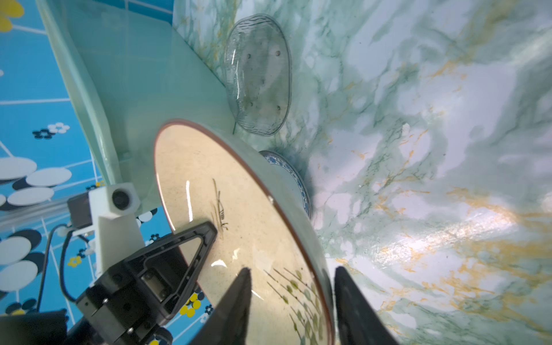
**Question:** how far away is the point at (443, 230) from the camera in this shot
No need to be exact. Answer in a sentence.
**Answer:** The scene depth at the point at (443, 230) is 18 cm.

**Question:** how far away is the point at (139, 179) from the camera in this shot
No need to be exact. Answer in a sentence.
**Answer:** The scene depth at the point at (139, 179) is 28 cm.

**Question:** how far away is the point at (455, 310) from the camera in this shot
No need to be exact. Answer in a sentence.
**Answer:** The scene depth at the point at (455, 310) is 20 cm.

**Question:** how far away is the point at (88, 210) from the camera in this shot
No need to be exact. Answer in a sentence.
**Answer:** The scene depth at the point at (88, 210) is 18 cm.

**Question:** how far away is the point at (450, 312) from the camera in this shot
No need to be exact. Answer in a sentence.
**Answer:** The scene depth at the point at (450, 312) is 20 cm.

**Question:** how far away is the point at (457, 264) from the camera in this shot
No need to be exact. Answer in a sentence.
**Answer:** The scene depth at the point at (457, 264) is 18 cm.

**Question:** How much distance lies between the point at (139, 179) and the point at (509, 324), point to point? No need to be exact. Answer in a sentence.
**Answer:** The straight-line distance between the point at (139, 179) and the point at (509, 324) is 44 cm.

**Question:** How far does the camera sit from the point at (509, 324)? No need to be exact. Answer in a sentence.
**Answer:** The camera sees the point at (509, 324) at a depth of 17 cm.

